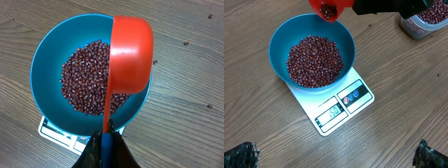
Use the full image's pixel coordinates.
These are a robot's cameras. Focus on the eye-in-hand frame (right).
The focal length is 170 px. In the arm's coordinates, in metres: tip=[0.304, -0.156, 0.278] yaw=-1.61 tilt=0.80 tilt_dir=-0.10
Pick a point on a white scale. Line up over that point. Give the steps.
White scale: pixel (344, 105)
Going straight down, the gripper lands at: (327, 152)
Error right in the picture ≈ 0.035 m
Error up in the picture ≈ 0.101 m
Picture right, in the arm's axes = (cos(yaw), sin(yaw)) = (cos(-1.61), sin(-1.61)) = (-0.039, -0.999)
Picture up, in the arm's axes = (-sin(yaw), cos(yaw)) = (0.999, -0.039)
Move = error right × picture right + error up × picture up = 0.035 × (-0.039, -0.999) + 0.101 × (0.999, -0.039) = (0.100, -0.039) m
New position = tip + move = (0.304, -0.156) + (0.100, -0.039) = (0.404, -0.195) m
Length of the move = √(0.100² + (-0.039)²) = 0.107 m
Lined up to begin with (within 0.02 m)? 0.107 ≥ 0.02, so no
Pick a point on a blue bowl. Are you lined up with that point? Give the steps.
Blue bowl: pixel (279, 42)
Going straight down, the gripper lands at: (327, 152)
Error right in the picture ≈ -0.107 m
Error up in the picture ≈ 0.213 m
Picture right, in the arm's axes = (cos(yaw), sin(yaw)) = (cos(-1.61), sin(-1.61)) = (-0.039, -0.999)
Picture up, in the arm's axes = (-sin(yaw), cos(yaw)) = (0.999, -0.039)
Move = error right × picture right + error up × picture up = -0.107 × (-0.039, -0.999) + 0.213 × (0.999, -0.039) = (0.217, 0.099) m
New position = tip + move = (0.304, -0.156) + (0.217, 0.099) = (0.521, -0.057) m
Length of the move = √(0.217² + 0.099²) = 0.239 m
Lined up (within 0.02 m)? 0.239 ≥ 0.02, so no
